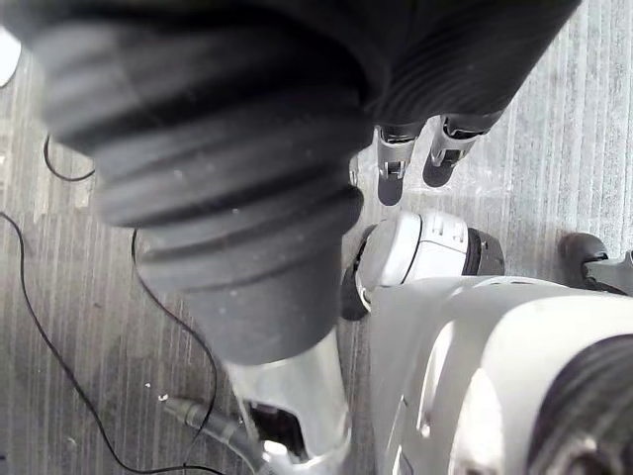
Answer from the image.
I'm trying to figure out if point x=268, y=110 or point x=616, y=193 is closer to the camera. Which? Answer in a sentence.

Point x=268, y=110 is nearer the lens.

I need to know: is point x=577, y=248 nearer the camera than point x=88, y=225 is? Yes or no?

yes

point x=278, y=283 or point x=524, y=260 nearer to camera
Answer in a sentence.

It's point x=278, y=283.

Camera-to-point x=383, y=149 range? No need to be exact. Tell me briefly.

16 centimeters from the camera.

